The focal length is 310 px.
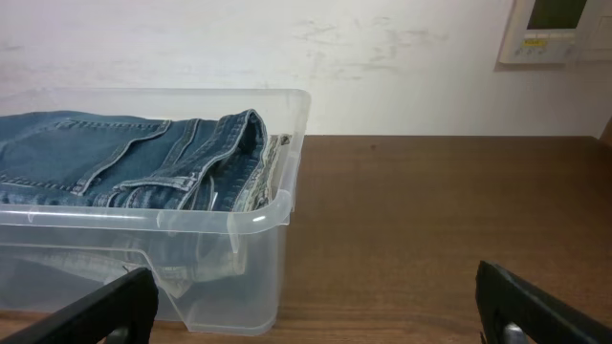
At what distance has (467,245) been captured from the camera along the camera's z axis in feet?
1.163

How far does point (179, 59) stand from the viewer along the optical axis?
56.8 cm

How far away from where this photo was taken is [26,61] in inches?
22.58

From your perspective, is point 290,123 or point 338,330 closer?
point 338,330

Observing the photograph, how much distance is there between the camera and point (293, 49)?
554 mm

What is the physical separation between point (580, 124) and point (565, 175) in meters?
0.194

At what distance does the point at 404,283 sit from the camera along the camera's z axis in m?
0.309

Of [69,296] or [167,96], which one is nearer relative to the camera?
[69,296]

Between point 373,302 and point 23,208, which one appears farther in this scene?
point 373,302

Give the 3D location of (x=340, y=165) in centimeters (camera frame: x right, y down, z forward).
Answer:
(6.3, -0.8, 51.8)

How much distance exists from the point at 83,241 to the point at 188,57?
1.448 ft

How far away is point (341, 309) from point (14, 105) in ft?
1.567

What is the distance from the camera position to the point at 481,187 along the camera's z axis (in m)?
0.458

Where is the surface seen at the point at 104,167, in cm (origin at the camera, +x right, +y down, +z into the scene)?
(-17.9, -0.3, 27.7)

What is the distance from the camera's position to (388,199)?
0.434 metres

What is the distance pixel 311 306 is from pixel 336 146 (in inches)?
13.60

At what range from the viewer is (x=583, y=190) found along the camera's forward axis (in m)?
0.452

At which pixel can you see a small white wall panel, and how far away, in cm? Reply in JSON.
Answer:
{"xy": [555, 30], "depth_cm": 50.7}
